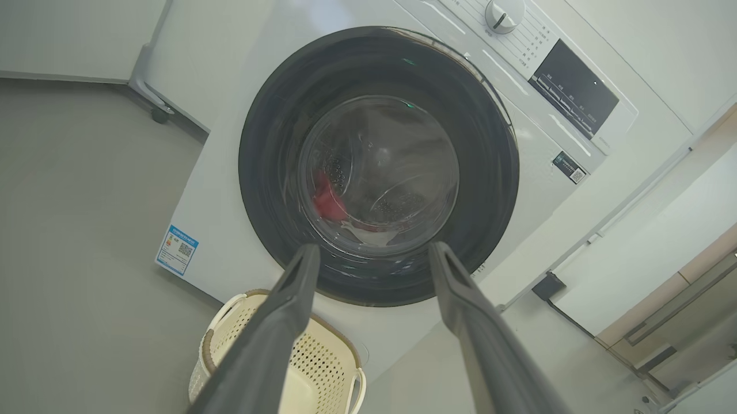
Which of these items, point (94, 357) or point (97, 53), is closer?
point (94, 357)

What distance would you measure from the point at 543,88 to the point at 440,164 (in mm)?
186

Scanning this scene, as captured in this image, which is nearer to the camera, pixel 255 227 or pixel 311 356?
pixel 255 227

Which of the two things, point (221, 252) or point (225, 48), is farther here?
point (225, 48)

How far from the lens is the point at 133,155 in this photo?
0.787 meters

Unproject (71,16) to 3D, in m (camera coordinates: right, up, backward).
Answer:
(-0.778, 0.526, -0.681)

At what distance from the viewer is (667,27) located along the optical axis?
84.0 centimetres

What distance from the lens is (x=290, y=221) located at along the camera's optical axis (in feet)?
1.633

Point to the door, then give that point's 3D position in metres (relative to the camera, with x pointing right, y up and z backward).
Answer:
[496, 173], at (0.199, 0.068, -0.438)

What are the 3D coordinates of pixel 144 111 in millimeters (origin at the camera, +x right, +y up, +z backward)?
(-812, 383, -1000)

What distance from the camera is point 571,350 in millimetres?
2166

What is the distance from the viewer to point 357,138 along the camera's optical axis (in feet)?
1.639

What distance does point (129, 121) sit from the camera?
0.892m

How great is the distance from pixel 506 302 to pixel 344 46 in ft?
3.931

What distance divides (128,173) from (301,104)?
1.954ft

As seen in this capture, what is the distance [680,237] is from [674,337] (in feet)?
4.068

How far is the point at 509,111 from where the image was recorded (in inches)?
17.03

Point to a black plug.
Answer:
(547, 286)

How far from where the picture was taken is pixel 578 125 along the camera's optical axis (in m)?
0.432
